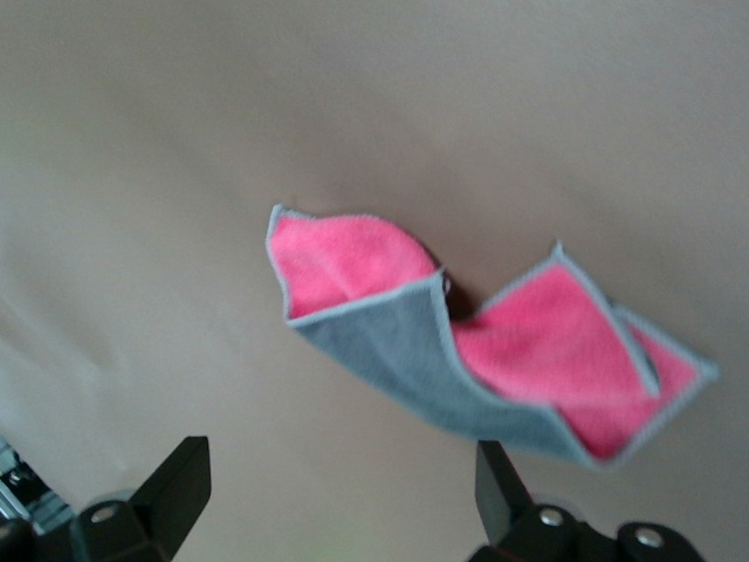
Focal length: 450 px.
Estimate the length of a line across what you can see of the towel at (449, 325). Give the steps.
True size ≈ 25.0 cm
Edges: (282, 287), (704, 385)
Apparent size = sqrt((704 - 282)^2 + (385 - 287)^2) = 433 px
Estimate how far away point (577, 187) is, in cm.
21.5
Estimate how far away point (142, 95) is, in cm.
32.3
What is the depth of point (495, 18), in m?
0.207
